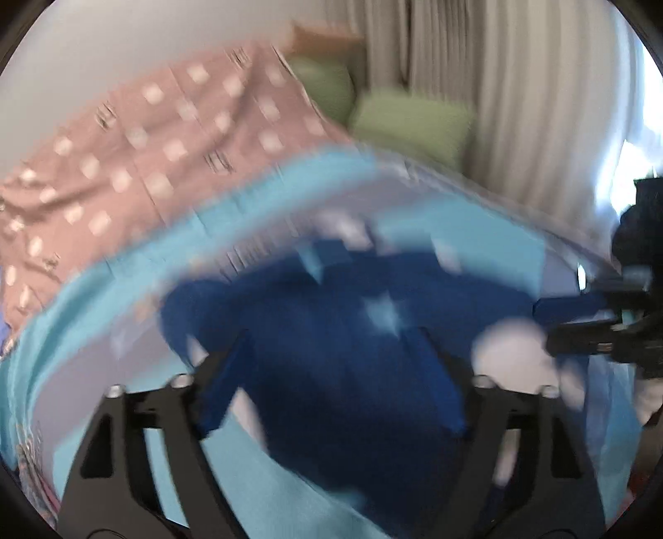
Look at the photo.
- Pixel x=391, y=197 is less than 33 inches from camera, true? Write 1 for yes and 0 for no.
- 1
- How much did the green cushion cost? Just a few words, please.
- Can't tell from the photo.
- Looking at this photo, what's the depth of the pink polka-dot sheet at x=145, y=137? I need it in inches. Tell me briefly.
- Depth: 24.4 inches.
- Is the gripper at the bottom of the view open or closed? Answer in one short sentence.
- The gripper is open, with its two jaws spread apart.
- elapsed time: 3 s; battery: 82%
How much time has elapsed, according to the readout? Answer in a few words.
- 3 seconds
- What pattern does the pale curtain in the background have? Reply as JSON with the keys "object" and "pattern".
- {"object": "curtain", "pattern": "vertical stripes or folds"}
